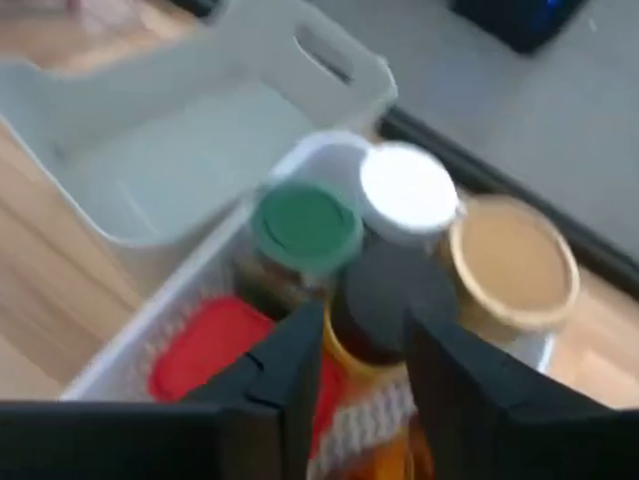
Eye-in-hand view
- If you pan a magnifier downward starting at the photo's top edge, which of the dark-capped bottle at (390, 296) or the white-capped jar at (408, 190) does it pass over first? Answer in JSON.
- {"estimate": "the white-capped jar"}
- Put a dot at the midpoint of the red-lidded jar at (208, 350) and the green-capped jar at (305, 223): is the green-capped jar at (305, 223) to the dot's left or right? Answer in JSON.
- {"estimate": "right"}
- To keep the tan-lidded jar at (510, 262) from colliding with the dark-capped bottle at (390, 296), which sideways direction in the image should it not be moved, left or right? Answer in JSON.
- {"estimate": "left"}
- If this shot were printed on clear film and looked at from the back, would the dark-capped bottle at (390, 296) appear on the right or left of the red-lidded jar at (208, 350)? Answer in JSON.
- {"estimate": "left"}
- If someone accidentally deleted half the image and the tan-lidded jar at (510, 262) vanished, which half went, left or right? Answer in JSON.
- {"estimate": "right"}
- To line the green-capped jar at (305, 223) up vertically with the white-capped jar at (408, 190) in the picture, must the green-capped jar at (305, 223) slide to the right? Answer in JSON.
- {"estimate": "yes"}
